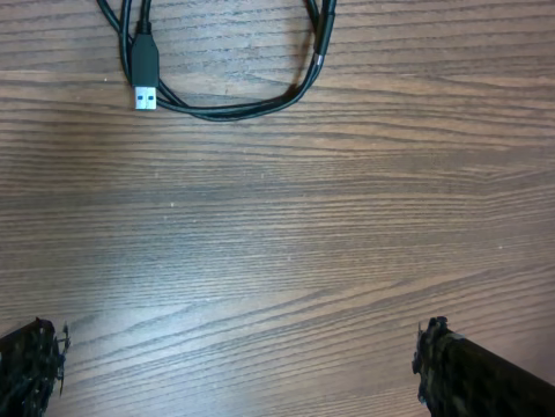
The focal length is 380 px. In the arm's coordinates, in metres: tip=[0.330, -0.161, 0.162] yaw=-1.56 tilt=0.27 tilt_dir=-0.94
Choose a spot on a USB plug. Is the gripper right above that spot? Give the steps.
USB plug: at (143, 56)
Going straight down, the gripper lands at: (189, 184)
Gap right in the image ≈ -0.024 m
Gap up in the image ≈ 0.079 m
Image right, in the arm's axes = (cos(yaw), sin(yaw)) = (cos(-1.56), sin(-1.56)) = (0.011, -1.000)
Image up, in the arm's axes = (-sin(yaw), cos(yaw)) = (1.000, 0.011)
Move = gap right × image right + gap up × image up = -0.024 × (0.011, -1.000) + 0.079 × (1.000, 0.011) = (0.079, 0.025) m
Goal = tip + move = (0.330, -0.161) + (0.079, 0.025) = (0.409, -0.136) m
Distance to move = √(0.079² + 0.025²) = 0.083 m
Lined up (within 0.02 m)? 0.083 ≥ 0.02, so no
